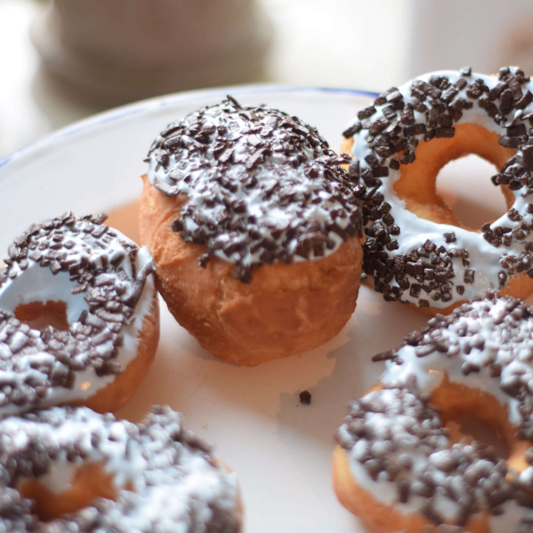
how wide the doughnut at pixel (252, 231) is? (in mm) 59 millimeters
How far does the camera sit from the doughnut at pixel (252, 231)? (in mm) 293 millimeters, roughly.
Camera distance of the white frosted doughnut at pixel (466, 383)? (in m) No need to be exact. Depth: 0.29 meters.
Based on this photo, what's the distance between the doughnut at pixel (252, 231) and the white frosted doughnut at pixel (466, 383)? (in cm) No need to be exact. Roughly 7 centimeters in a straight line.
